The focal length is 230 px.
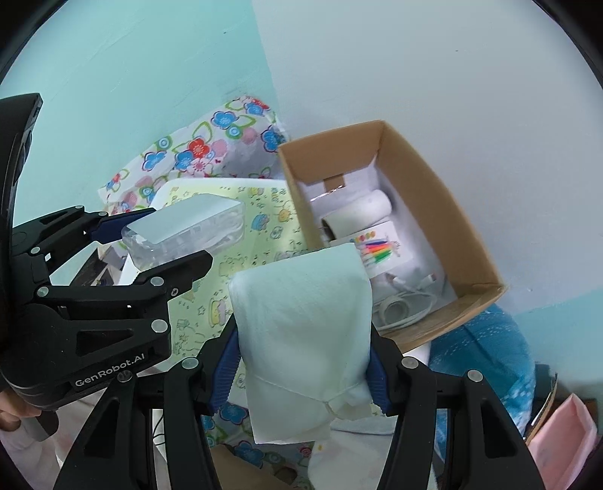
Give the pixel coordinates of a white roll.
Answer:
[361, 211]

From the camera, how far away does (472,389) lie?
0.176 ft

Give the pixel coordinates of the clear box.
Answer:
(188,230)

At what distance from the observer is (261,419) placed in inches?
3.80

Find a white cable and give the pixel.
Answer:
(406, 302)

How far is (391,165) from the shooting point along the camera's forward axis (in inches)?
9.74

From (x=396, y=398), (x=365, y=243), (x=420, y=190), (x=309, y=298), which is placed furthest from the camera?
(x=365, y=243)

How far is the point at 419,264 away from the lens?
278 millimetres

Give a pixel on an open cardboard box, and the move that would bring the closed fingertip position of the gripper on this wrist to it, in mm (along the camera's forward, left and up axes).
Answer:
(444, 211), offset (69, -144, 77)

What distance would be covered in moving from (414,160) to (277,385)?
0.233 meters

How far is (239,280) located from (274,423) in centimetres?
7.6

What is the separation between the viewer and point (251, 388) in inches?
3.91

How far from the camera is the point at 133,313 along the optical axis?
9.7 cm

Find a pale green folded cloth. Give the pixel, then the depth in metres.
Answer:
(301, 320), 0.098 metres

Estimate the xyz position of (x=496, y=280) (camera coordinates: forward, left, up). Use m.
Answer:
(0.155, -0.180, -0.026)

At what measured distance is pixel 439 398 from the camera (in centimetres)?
6.1

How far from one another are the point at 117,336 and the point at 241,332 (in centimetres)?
6.4

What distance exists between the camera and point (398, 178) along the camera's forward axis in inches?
9.70

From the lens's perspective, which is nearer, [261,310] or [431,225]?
[261,310]

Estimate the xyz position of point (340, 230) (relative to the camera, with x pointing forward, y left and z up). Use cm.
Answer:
(30.5, -5.4, 2.9)

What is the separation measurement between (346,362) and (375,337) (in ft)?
0.057

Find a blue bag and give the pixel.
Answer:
[485,358]

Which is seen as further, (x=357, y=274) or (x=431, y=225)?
(x=431, y=225)
